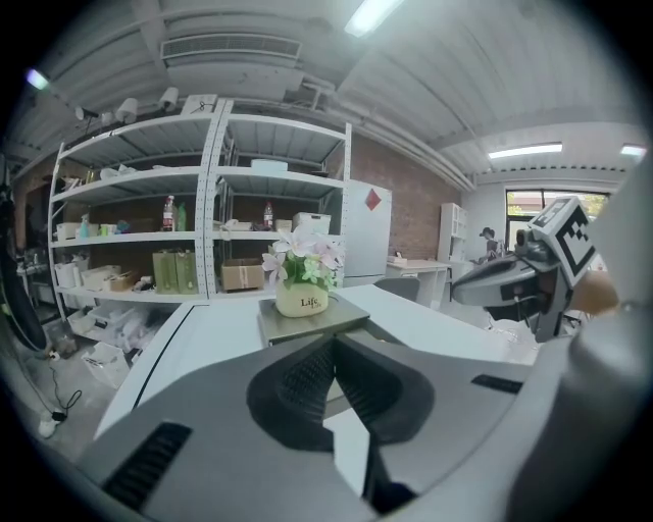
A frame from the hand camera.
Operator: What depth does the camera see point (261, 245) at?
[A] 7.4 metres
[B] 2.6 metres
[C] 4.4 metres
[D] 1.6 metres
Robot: D
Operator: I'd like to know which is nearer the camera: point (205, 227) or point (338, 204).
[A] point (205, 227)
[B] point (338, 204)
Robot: A
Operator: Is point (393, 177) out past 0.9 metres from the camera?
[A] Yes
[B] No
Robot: A
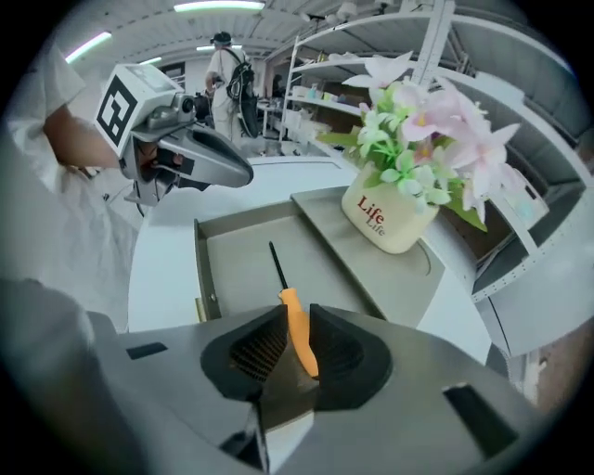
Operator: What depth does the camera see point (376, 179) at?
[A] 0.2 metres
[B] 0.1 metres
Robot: B
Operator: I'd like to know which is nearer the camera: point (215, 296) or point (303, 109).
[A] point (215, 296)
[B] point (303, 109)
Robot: A
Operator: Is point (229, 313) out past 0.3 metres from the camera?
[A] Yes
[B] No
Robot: B
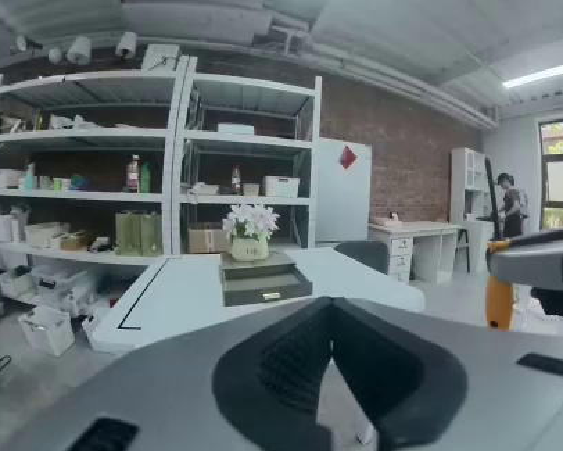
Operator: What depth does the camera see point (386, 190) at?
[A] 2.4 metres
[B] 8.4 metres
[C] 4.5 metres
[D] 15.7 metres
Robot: A
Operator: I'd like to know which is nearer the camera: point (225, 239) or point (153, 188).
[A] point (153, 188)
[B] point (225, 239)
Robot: B
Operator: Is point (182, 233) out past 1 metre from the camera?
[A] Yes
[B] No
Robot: A
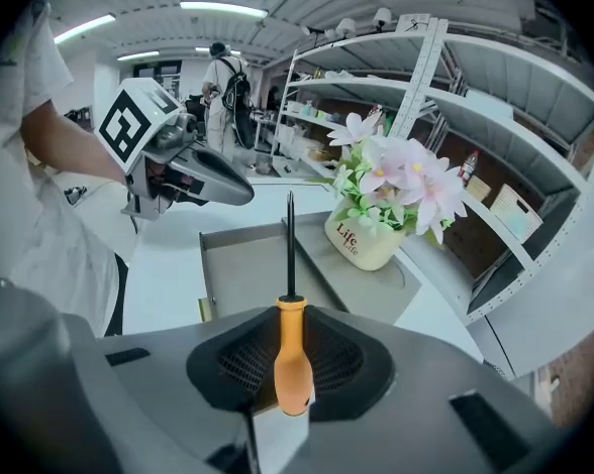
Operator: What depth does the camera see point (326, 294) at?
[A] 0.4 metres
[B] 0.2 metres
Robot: B
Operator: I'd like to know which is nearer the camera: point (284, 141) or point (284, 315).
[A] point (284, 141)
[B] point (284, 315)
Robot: B
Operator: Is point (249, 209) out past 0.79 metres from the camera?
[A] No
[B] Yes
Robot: A
